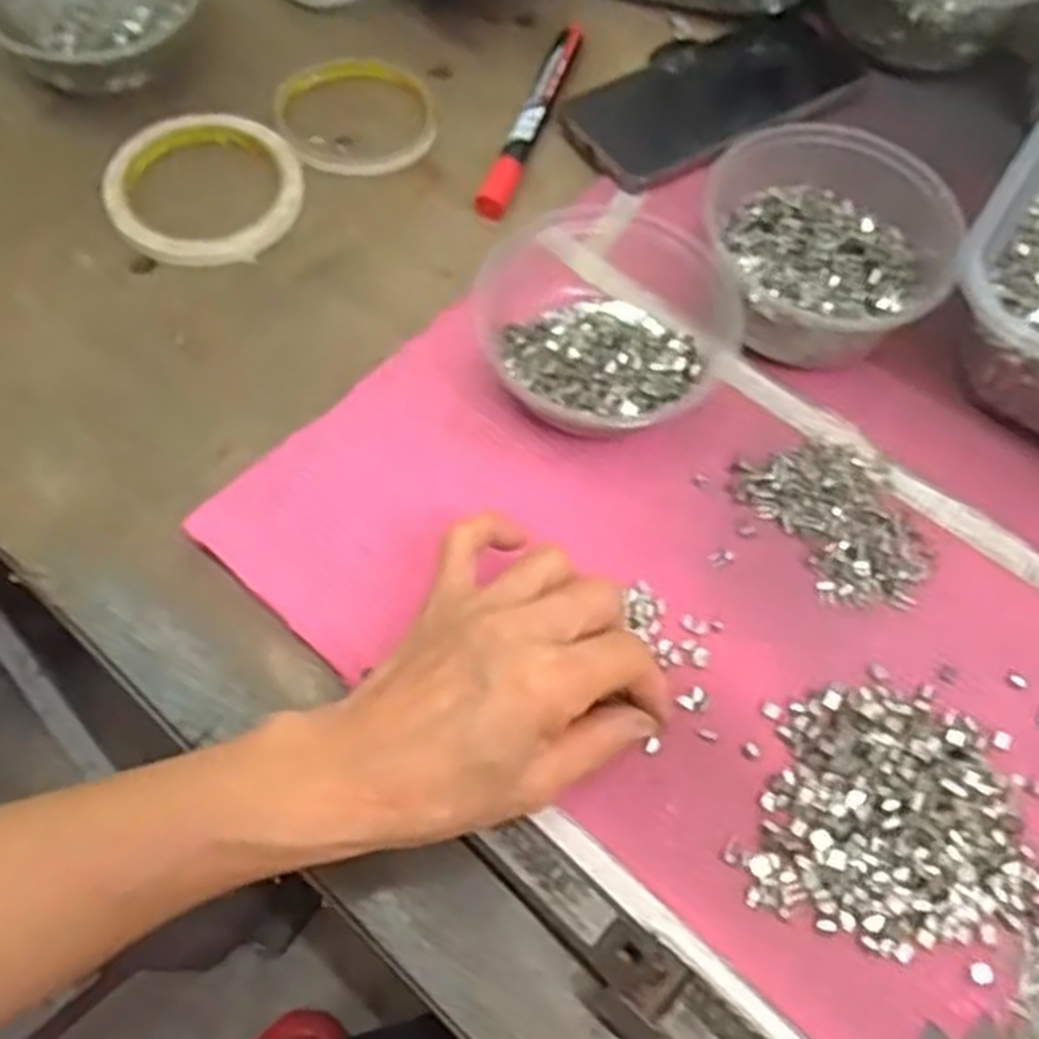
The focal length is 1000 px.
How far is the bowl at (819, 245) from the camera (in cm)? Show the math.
Edge pixels: (705, 229), (966, 229)
Real span parallel to the image plane ~ 12.1 cm
Span in the image = 966 - 705 = 261 px
Depth = focal length * real span / span in the image = 1000 * 12.1 / 261 = 46.4 cm
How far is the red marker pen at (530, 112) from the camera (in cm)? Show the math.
Edge pixels: (578, 27), (483, 217)
Real span parallel to the image plane ~ 11.6 cm
Span in the image = sqrt((578 - 483)**2 + (217 - 27)**2) = 212 px
Depth = focal length * real span / span in the image = 1000 * 11.6 / 212 = 54.7 cm
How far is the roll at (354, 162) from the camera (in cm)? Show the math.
Edge pixels: (273, 118), (437, 118)
Real span parallel to the image plane ~ 8.9 cm
Span in the image = 437 - 273 = 164 px
Depth = focal length * real span / span in the image = 1000 * 8.9 / 164 = 54.3 cm
